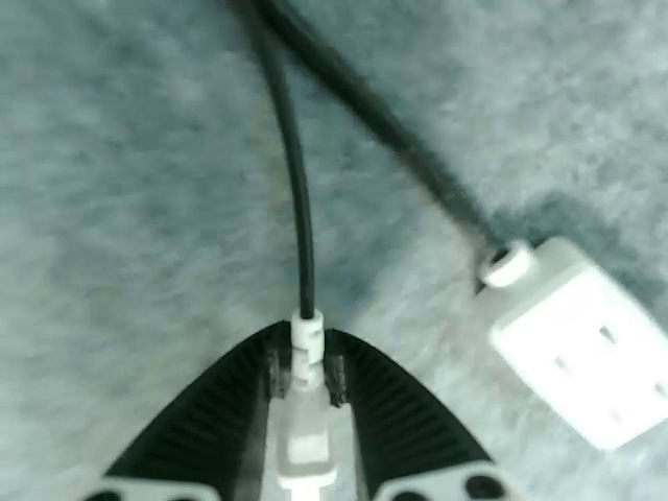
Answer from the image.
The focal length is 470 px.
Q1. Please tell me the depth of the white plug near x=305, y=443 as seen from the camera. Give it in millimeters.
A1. I'd say 112 mm.

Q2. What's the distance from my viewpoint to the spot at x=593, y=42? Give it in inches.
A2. Roughly 3.5 in.

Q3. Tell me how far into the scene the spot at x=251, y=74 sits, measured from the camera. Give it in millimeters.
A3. Maybe 92 mm.

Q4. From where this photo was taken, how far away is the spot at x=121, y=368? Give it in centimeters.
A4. 13.1 cm or so.

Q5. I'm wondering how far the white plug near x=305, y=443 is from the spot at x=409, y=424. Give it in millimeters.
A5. Estimated: 33 mm.

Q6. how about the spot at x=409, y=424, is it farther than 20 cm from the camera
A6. no

